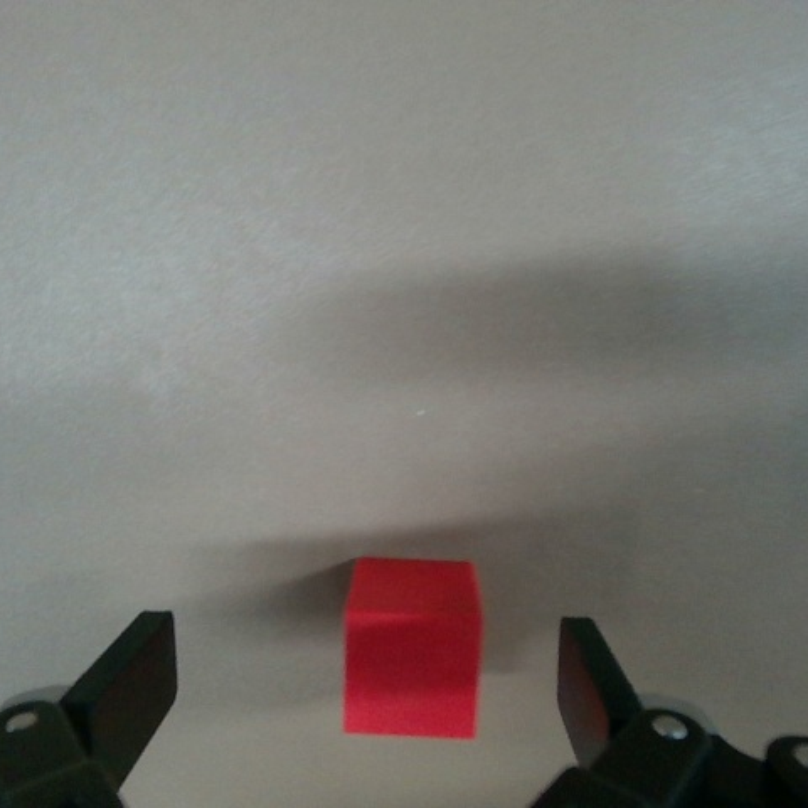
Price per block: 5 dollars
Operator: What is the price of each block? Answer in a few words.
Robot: 5 dollars
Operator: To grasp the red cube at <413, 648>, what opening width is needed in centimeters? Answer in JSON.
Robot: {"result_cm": 3.3}
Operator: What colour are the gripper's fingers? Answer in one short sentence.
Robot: The gripper's fingers are black.
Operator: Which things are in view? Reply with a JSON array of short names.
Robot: ["red block", "left gripper finger", "right gripper finger", "pale grey surface"]
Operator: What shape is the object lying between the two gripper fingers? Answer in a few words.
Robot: A cube-like block
